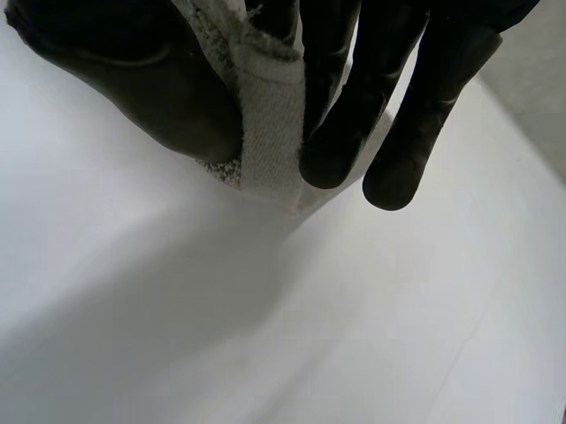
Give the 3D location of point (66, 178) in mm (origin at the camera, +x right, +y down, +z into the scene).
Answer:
(-134, -19, 218)

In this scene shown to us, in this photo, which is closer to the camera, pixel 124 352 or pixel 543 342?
pixel 124 352

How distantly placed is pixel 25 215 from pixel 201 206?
10.5 centimetres

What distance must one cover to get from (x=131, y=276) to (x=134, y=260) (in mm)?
11

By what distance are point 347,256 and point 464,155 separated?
27.3 cm

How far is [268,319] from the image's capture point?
0.242m

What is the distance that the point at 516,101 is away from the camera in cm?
60.6

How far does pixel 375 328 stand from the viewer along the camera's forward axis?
0.282 meters

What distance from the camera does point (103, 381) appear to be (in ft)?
0.622

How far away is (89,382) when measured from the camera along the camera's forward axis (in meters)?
0.187

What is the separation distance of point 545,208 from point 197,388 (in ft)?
1.829

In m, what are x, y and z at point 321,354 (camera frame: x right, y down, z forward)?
(0.030, 0.106, 0.252)

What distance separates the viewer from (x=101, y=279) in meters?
0.207

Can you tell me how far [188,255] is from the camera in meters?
0.235

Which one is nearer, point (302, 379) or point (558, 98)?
point (302, 379)

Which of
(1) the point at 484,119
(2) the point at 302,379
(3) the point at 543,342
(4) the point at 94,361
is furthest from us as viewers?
(1) the point at 484,119

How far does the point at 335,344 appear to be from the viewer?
0.260 metres

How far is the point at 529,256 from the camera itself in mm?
435

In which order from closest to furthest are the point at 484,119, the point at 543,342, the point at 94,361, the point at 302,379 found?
the point at 94,361 < the point at 302,379 < the point at 543,342 < the point at 484,119

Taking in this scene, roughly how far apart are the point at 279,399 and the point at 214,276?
9.1cm

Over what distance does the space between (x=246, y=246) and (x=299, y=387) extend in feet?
0.340

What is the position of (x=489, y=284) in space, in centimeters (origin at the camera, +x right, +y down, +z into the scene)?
(22.4, 8.1, 36.9)

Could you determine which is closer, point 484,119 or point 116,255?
point 116,255
